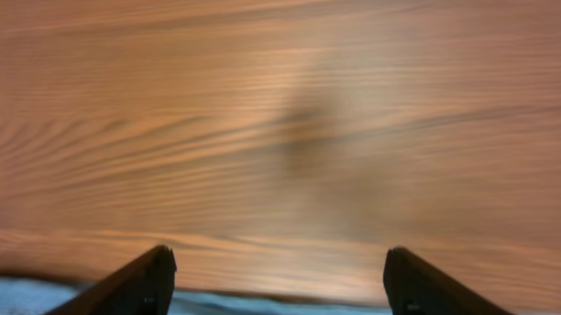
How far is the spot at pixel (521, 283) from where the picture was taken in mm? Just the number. 262
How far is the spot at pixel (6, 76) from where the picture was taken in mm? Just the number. 306
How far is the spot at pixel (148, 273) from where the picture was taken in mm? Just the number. 77
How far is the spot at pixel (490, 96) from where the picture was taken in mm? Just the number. 243
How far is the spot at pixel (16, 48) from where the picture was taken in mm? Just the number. 300
